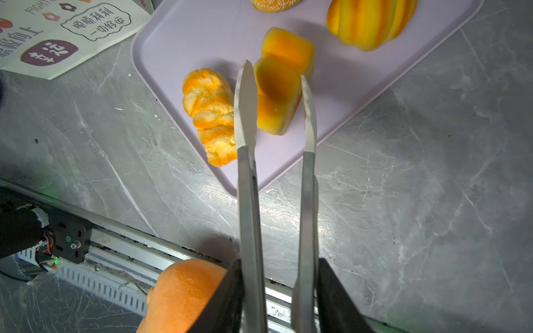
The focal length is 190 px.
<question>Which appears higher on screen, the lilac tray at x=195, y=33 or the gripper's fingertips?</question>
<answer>The lilac tray at x=195, y=33 is higher in the photo.</answer>
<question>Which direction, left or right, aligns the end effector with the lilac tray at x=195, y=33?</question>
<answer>Left, no doubt.</answer>
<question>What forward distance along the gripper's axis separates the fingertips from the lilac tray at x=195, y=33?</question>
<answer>Approx. 10 inches.</answer>
